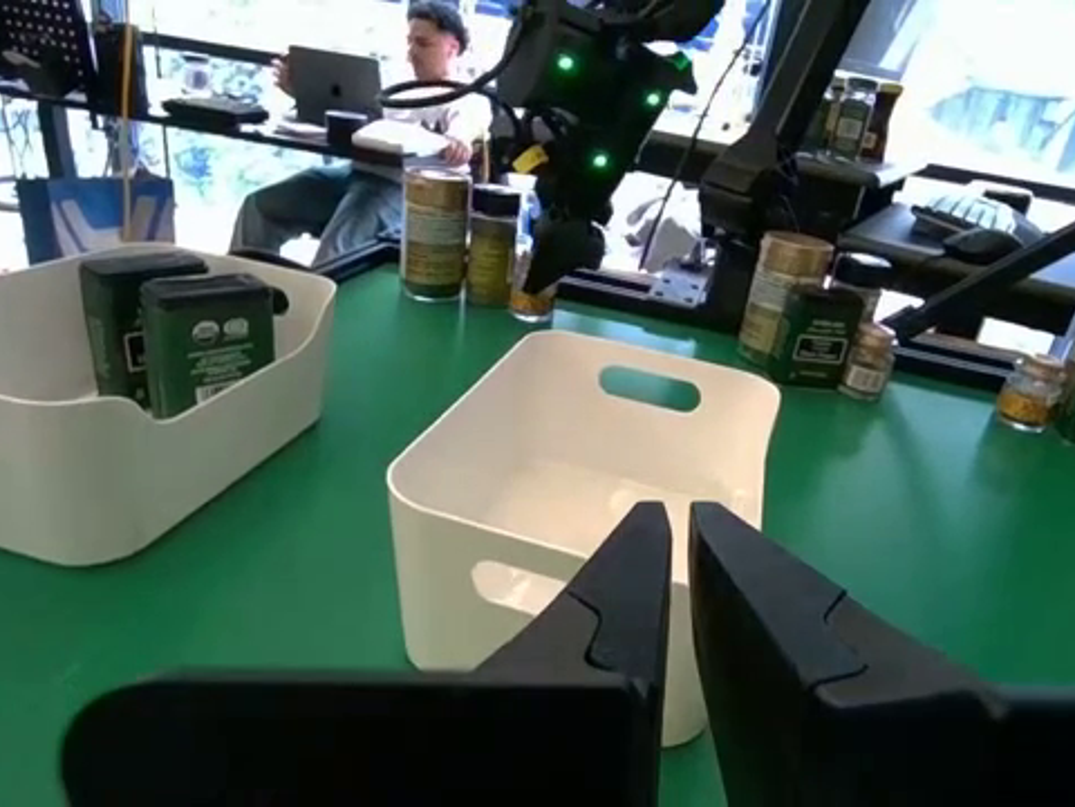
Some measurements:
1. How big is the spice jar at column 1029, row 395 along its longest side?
It's 6.5 cm long.
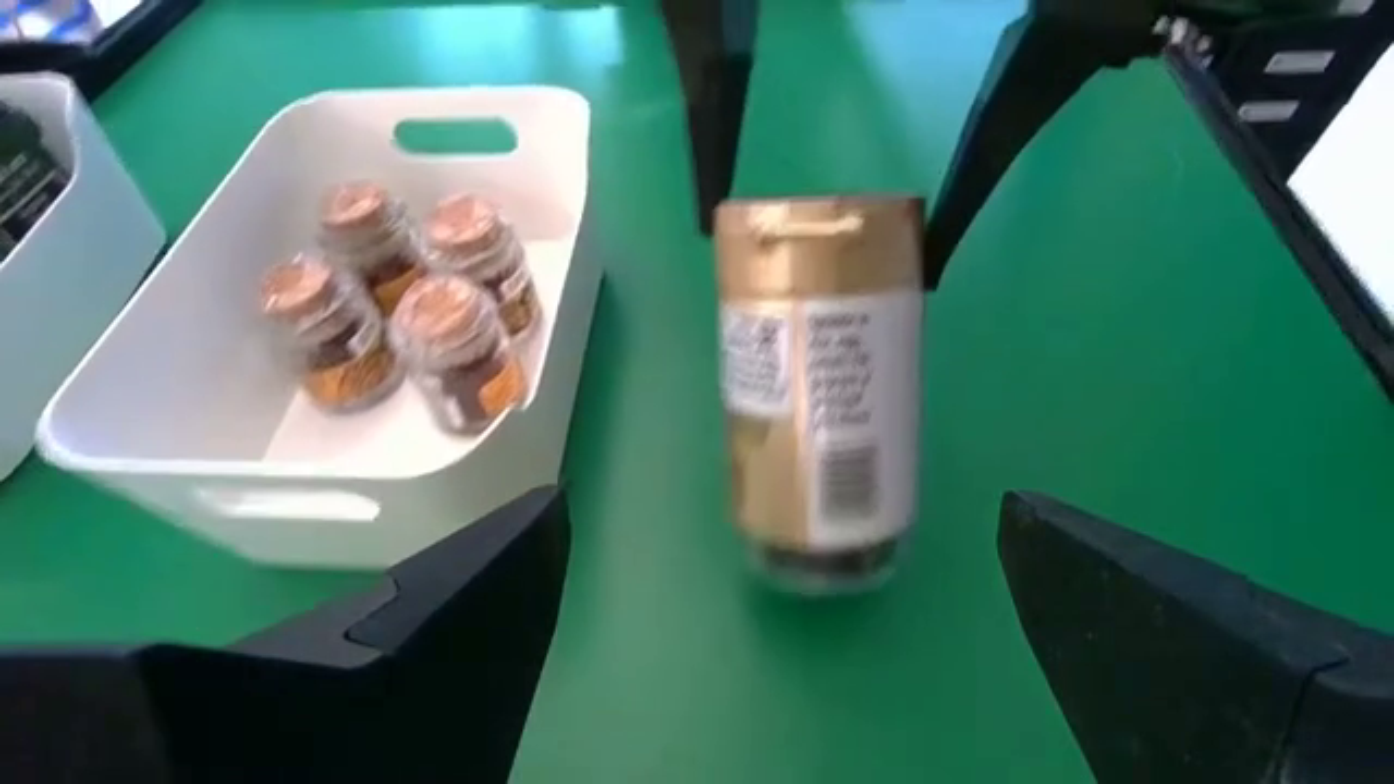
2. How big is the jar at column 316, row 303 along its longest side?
It's 6.4 cm long.
